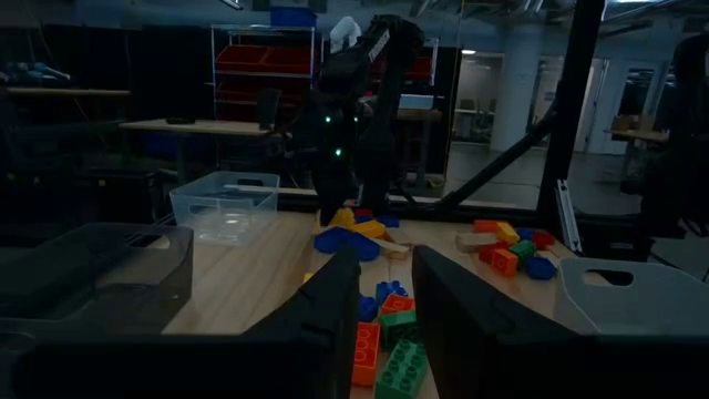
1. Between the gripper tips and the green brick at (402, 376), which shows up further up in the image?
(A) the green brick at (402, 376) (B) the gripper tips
B
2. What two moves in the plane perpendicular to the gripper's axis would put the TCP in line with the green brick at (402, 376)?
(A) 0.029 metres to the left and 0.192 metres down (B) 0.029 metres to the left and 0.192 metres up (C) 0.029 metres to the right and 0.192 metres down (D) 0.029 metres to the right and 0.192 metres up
C
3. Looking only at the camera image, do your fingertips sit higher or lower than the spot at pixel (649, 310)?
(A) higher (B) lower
A
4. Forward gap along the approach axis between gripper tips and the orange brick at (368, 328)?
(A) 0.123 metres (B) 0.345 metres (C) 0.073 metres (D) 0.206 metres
D
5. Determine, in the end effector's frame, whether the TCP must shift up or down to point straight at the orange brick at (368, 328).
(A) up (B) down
B
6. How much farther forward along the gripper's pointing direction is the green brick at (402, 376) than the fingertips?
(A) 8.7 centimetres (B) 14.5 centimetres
B
